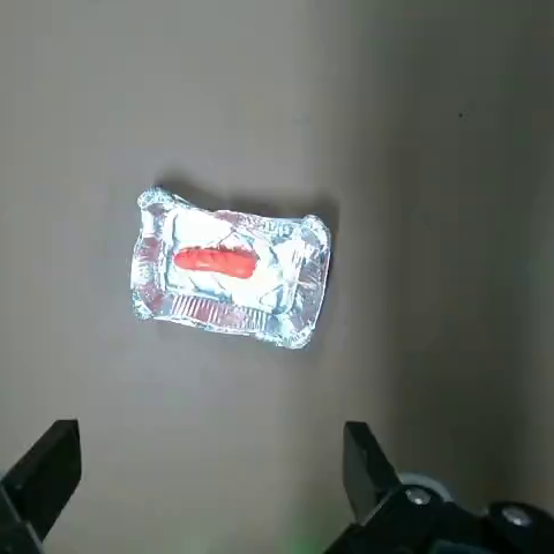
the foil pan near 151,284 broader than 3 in yes
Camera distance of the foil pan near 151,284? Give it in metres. I'd estimate 0.527 m.
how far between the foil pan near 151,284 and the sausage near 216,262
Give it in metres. Looks like 0.080 m.
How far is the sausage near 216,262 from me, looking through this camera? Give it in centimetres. The camera is 52.8 cm from the sausage near 216,262.
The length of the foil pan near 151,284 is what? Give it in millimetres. 223 mm or so.
